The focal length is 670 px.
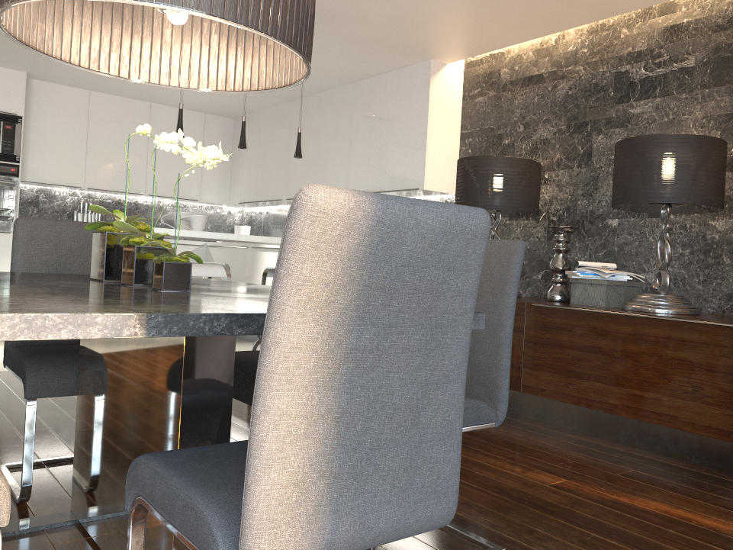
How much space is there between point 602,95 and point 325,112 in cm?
299

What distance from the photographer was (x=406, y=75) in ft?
18.0

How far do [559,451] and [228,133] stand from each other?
6207mm

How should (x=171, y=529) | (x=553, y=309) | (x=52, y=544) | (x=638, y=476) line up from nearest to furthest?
(x=171, y=529), (x=52, y=544), (x=638, y=476), (x=553, y=309)

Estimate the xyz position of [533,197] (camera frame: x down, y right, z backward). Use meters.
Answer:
(-0.53, 1.13, -4.43)

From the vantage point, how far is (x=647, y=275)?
400 centimetres

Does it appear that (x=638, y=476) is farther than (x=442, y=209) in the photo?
Yes

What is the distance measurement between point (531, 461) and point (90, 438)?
6.04 feet

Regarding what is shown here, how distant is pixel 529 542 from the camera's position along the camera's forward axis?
211 cm

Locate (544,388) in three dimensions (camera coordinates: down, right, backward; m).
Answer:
(0.65, 1.02, -3.76)

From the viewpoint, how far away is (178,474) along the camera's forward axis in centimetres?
117

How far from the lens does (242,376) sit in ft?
7.85

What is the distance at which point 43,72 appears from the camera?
677cm

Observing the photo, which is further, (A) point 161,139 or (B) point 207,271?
(B) point 207,271

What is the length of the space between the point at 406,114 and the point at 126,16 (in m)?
3.97

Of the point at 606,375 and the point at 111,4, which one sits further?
the point at 606,375

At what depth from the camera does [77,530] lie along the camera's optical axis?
2.16 meters

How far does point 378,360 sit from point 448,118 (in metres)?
4.61

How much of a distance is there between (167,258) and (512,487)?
5.41ft

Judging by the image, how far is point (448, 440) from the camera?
1.14 meters

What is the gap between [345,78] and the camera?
19.9ft

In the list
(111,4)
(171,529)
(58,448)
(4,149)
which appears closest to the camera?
(171,529)

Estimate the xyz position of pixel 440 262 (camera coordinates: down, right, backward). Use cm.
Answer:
(-2, 12, -105)
